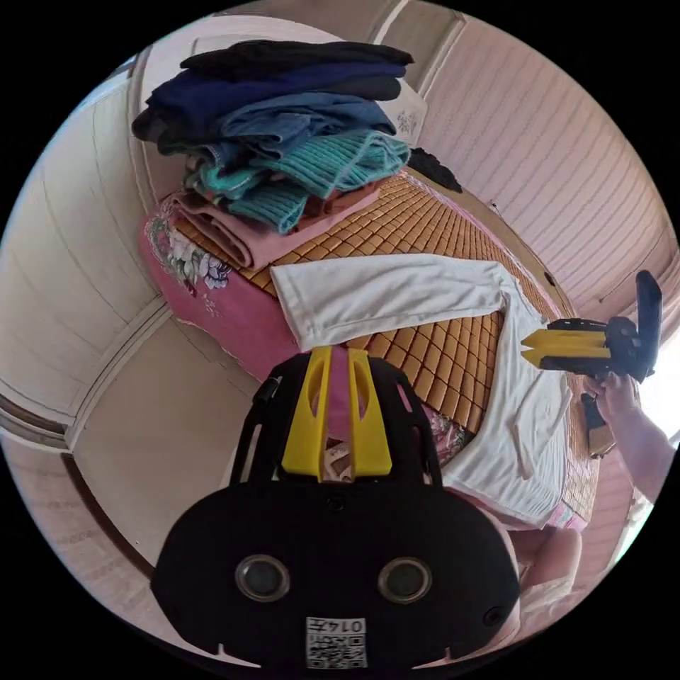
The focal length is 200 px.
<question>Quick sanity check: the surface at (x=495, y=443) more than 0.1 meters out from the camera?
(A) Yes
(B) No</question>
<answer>(A)</answer>
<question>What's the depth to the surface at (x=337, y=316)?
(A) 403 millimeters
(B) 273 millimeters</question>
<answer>(B)</answer>
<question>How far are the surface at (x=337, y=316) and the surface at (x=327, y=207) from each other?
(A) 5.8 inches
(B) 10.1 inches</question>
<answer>(A)</answer>
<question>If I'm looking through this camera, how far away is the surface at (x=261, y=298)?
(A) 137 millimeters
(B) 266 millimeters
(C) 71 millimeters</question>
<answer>(B)</answer>
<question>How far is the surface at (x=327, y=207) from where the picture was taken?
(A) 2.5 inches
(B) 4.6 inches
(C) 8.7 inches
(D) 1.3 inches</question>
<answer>(C)</answer>
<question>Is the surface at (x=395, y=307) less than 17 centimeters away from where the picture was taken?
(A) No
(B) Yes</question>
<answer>(A)</answer>
